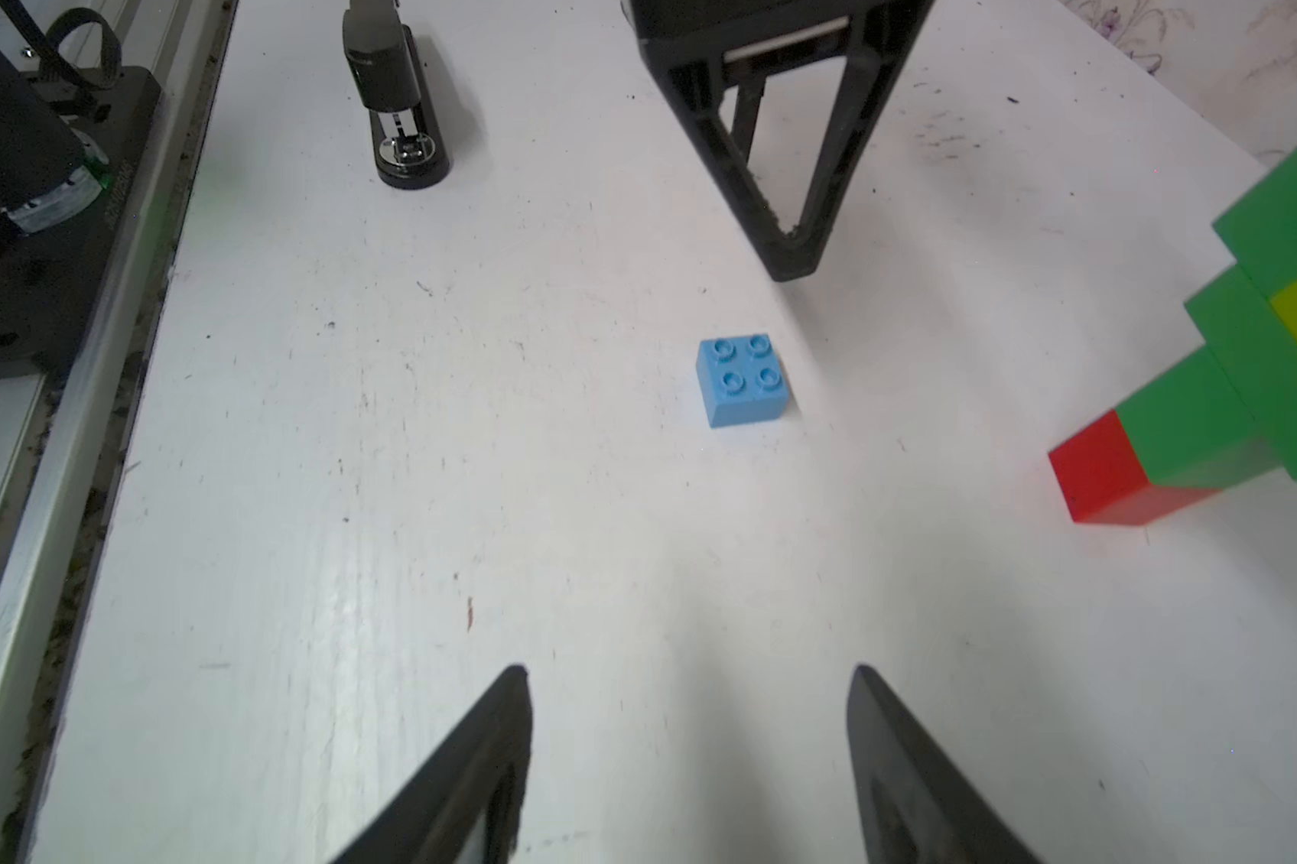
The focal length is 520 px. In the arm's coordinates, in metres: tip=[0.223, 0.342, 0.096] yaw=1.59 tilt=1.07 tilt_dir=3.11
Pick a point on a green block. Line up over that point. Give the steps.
Green block: pixel (1288, 358)
Going straight down, the gripper lands at: (652, 731)
Gap right in the image ≈ 0.177 m
Gap up in the image ≈ 0.085 m
Image right, in the arm's axes = (cos(yaw), sin(yaw)) = (cos(1.59), sin(1.59)) = (-0.019, 1.000)
Image up, in the arm's axes = (-sin(yaw), cos(yaw)) = (-1.000, -0.019)
Move = gap right * image right + gap up * image up = 0.177 * (-0.019, 1.000) + 0.085 * (-1.000, -0.019) = (-0.088, 0.175) m
New position = tip + move = (0.223, 0.342) + (-0.088, 0.175) = (0.135, 0.517) m
Distance to move = sqrt((-0.088)^2 + 0.175^2) = 0.196 m
Already lined up (within 0.02 m)? 0.196 >= 0.02, so no
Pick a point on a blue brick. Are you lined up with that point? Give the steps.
Blue brick: pixel (744, 378)
Going straight down, the gripper lands at: (652, 731)
Gap right in the image ≈ 0.033 m
Gap up in the image ≈ 0.120 m
Image right, in the arm's axes = (cos(yaw), sin(yaw)) = (cos(1.59), sin(1.59)) = (-0.019, 1.000)
Image up, in the arm's axes = (-sin(yaw), cos(yaw)) = (-1.000, -0.019)
Move = gap right * image right + gap up * image up = 0.033 * (-0.019, 1.000) + 0.120 * (-1.000, -0.019) = (-0.121, 0.031) m
New position = tip + move = (0.223, 0.342) + (-0.121, 0.031) = (0.102, 0.373) m
Distance to move = sqrt((-0.121)^2 + 0.031^2) = 0.125 m
Lined up (within 0.02 m)? 0.125 >= 0.02, so no
